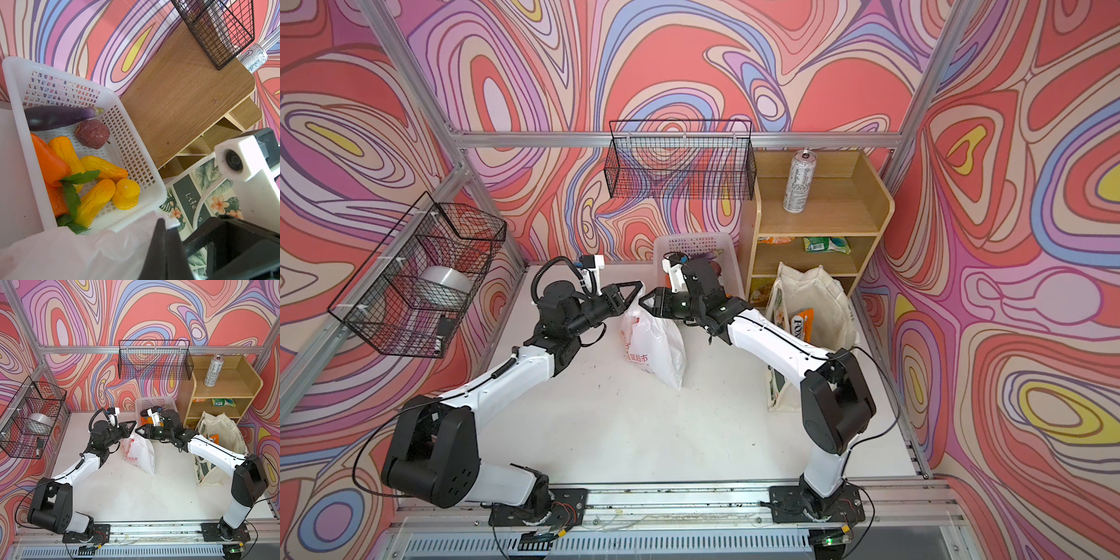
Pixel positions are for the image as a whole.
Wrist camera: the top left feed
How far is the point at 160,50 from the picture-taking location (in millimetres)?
462

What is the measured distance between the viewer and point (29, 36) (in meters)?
0.35

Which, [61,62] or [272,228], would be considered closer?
[272,228]

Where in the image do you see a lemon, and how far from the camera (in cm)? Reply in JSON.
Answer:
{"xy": [125, 194], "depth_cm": 37.9}

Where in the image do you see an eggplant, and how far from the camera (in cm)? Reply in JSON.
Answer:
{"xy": [57, 116], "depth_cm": 40.3}

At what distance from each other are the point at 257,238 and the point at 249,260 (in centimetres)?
2.8

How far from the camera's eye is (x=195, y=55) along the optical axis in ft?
1.27

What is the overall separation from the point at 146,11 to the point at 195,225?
1.671ft

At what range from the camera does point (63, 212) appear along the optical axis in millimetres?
295

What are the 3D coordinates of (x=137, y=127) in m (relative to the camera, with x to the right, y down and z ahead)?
(-0.004, -0.035, 0.496)

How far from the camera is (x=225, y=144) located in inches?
5.24

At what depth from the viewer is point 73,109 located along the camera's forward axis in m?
0.45

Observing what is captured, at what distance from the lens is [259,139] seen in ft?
0.40

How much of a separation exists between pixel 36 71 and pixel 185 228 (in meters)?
0.49

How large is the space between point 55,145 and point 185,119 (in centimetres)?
28.8

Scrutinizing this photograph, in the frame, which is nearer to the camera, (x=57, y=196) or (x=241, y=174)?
(x=241, y=174)

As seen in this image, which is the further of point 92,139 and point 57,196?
point 92,139

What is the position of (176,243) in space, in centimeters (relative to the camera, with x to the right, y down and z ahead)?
(1.7, 4.3, 7.2)

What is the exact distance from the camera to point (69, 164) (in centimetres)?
34.8

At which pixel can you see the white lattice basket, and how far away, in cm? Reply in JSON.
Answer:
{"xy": [13, 94], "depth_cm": 29.4}
